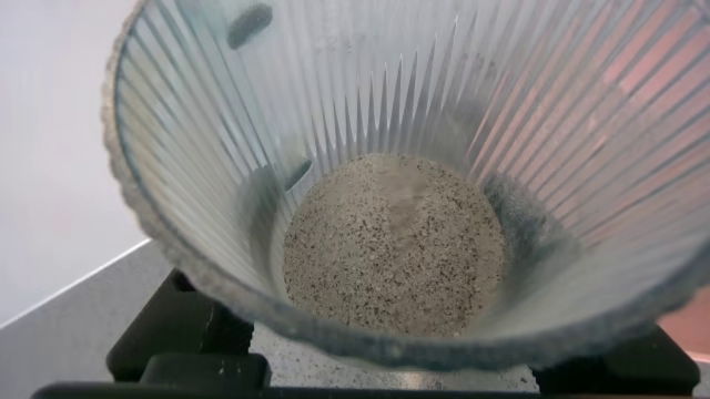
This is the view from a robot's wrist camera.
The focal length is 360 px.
the surface at x=104, y=284 camera distance (mm): 502
the surface at x=53, y=115 or the surface at x=54, y=273 nearer camera: surface at x=53, y=115
lens-to-surface at x=50, y=357 distance (mm): 518
depth reading for the surface at x=84, y=223 (mm): 415
camera depth of the surface at x=17, y=110 (mm): 269
distance from the surface at x=84, y=223 to the surface at x=104, y=284 (mm): 132
the surface at x=301, y=378 range from camera (mm): 301
